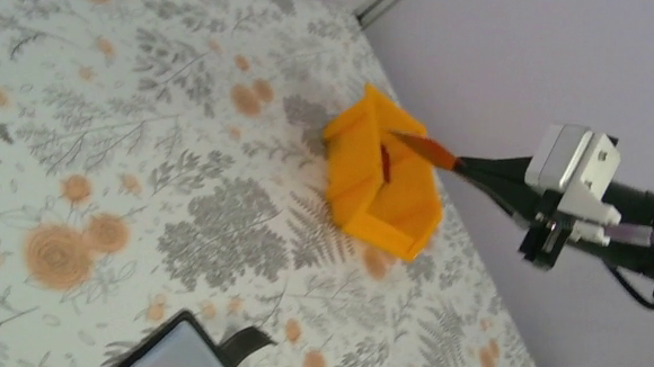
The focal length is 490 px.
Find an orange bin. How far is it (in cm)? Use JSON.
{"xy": [397, 208], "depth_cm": 62.5}
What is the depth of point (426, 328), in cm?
61.5
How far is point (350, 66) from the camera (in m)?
0.731
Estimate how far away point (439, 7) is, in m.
0.803
